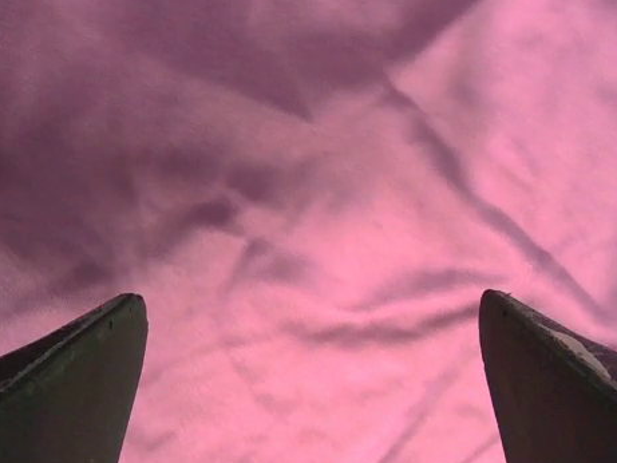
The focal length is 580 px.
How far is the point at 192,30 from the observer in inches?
5.34

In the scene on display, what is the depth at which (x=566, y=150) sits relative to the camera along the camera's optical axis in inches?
7.98

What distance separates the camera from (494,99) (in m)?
0.180

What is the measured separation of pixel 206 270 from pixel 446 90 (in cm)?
8.8

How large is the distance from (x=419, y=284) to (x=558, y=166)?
0.214 ft

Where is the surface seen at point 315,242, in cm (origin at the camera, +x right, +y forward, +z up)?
(0.2, 17.6, -0.3)

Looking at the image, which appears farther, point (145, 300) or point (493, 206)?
point (493, 206)

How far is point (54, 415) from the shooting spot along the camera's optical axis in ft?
0.317

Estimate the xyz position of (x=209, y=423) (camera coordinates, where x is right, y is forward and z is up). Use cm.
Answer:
(-3.2, 18.9, -6.3)

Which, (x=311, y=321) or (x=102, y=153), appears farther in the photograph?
(x=311, y=321)

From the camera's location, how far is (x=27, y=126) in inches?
5.13

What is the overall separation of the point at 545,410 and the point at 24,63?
12.7 centimetres

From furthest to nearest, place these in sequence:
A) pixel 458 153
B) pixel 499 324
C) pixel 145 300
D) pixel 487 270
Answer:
pixel 487 270 → pixel 458 153 → pixel 145 300 → pixel 499 324

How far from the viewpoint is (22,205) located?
137 millimetres

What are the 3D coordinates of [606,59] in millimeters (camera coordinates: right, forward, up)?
(100, 192, 58)

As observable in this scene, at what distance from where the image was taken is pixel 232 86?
145 mm

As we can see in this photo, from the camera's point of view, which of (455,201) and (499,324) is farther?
(455,201)

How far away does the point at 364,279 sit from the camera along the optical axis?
0.622 ft

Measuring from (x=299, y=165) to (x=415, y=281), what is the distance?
65 mm

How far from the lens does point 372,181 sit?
0.573 feet

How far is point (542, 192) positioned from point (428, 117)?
6.2 cm

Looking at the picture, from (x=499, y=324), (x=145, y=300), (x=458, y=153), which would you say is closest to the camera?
(x=499, y=324)

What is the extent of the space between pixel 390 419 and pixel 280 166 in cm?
11.9
